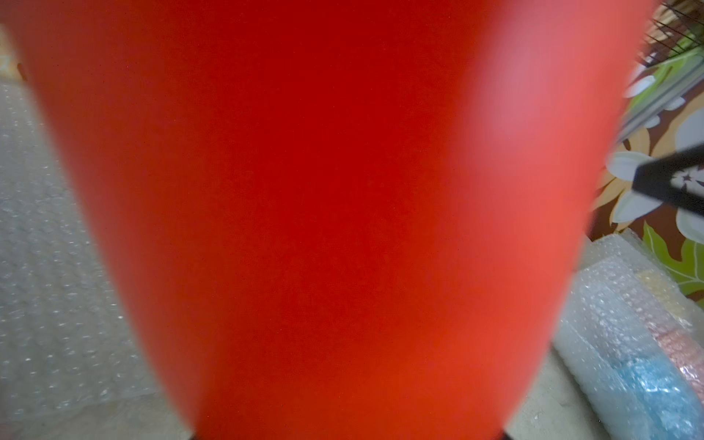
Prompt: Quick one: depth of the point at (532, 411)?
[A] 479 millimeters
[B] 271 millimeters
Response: B

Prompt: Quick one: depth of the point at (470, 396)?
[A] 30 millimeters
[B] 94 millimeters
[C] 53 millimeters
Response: B

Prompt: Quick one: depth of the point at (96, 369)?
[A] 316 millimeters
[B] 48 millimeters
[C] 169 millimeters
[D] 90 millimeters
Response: C

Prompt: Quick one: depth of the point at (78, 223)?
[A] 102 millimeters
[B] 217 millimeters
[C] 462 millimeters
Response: B

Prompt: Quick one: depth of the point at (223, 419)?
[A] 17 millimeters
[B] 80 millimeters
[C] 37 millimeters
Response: B

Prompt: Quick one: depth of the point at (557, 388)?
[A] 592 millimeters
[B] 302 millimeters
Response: B

